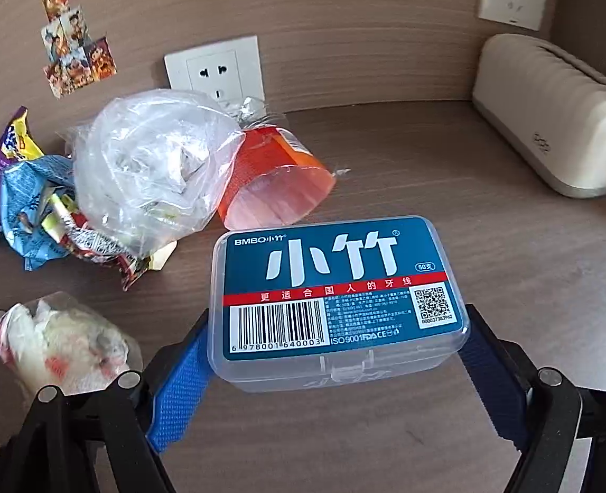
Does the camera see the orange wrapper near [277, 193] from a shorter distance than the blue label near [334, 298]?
no
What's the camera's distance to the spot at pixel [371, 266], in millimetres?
104
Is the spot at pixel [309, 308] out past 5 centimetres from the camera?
yes
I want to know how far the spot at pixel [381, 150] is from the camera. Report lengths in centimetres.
25.0
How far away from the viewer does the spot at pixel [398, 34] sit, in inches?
9.6
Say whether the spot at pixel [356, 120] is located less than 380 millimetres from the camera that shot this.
yes
